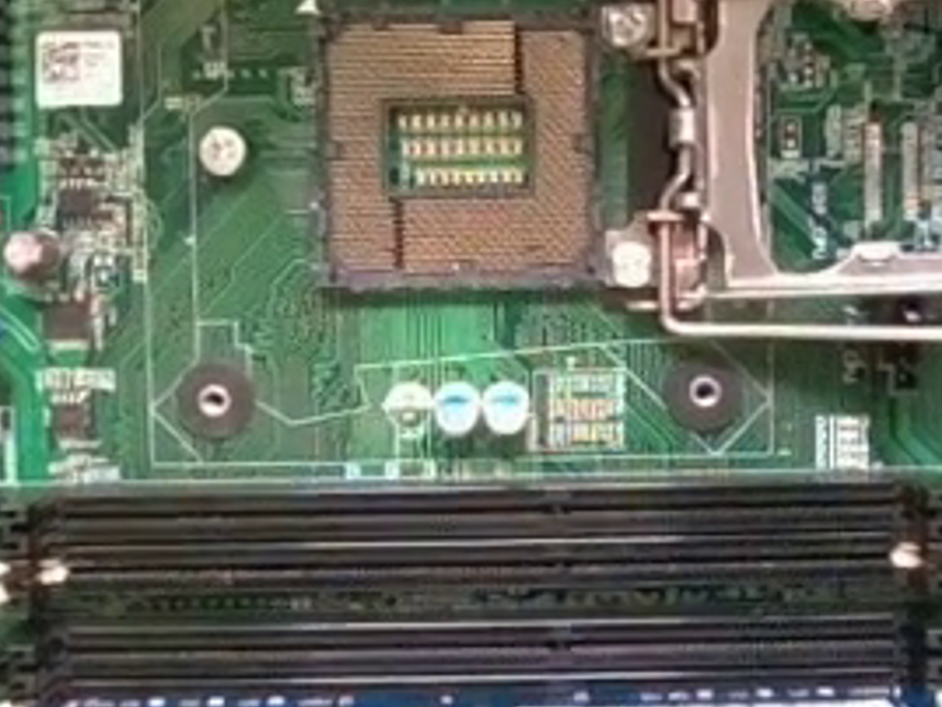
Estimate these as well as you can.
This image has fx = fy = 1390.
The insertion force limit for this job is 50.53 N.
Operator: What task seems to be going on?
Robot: Working on a computer motherboard
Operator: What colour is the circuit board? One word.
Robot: Green
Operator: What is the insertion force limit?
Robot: The insertion force limit is 50.53 N.
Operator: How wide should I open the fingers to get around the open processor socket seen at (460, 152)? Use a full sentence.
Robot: Measured across, the open processor socket seen at (460, 152) comes to 40 mm.
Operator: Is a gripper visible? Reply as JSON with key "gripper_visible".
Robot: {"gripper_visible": false}
